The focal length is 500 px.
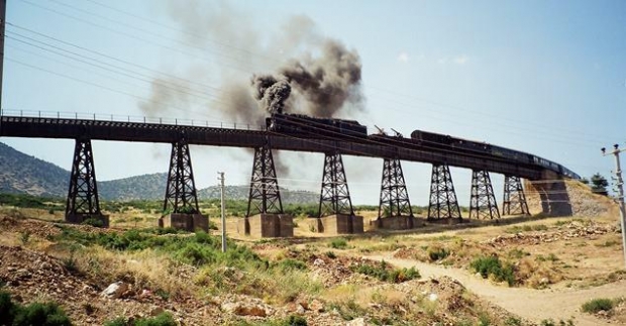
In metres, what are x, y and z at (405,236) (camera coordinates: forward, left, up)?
(33.72, -6.19, -4.94)

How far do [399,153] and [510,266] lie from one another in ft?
63.6

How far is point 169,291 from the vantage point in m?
10.9

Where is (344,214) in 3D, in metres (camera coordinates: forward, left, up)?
(35.62, -2.25, -3.65)

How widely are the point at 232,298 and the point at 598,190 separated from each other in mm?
50745

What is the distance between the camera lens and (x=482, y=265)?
2269 centimetres

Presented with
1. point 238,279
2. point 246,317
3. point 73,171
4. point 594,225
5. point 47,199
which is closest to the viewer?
point 246,317

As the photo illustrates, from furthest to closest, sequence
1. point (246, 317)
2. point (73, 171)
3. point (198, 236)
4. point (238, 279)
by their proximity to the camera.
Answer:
point (73, 171) > point (198, 236) > point (238, 279) > point (246, 317)

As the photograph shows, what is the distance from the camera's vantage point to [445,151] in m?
43.7

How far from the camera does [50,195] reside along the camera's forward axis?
78312mm

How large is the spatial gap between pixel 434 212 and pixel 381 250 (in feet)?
64.6

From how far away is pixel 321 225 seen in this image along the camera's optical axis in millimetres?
36781

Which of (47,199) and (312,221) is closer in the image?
(312,221)

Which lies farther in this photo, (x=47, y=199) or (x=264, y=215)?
(x=47, y=199)

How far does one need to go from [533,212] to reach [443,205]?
16.2m

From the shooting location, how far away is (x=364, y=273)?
20.2 m

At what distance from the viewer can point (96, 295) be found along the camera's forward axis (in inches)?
381

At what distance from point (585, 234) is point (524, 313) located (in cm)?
1625

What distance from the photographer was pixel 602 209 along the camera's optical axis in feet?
162

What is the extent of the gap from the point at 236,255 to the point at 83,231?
7844 mm

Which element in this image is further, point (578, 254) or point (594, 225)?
point (594, 225)

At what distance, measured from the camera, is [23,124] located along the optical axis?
28.2 m

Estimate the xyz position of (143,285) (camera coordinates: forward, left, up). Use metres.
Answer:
(10.83, 3.64, -2.63)
